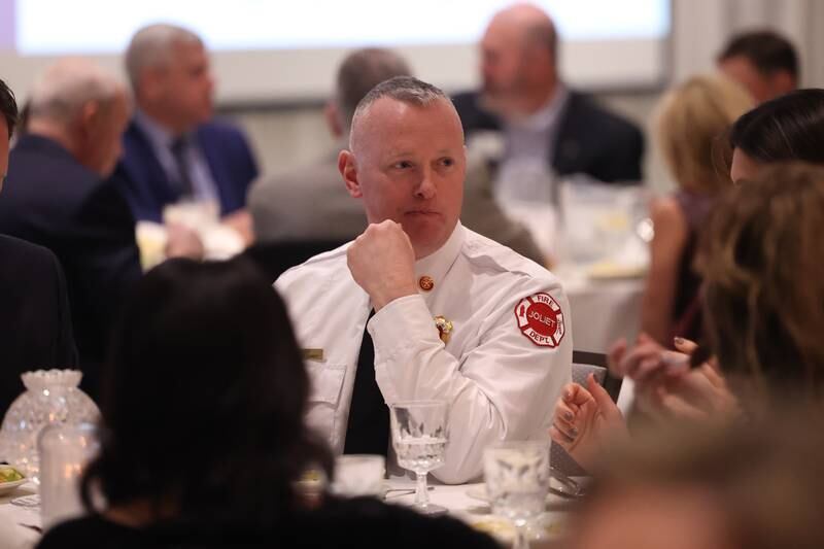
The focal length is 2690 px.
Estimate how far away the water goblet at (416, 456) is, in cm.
440.6
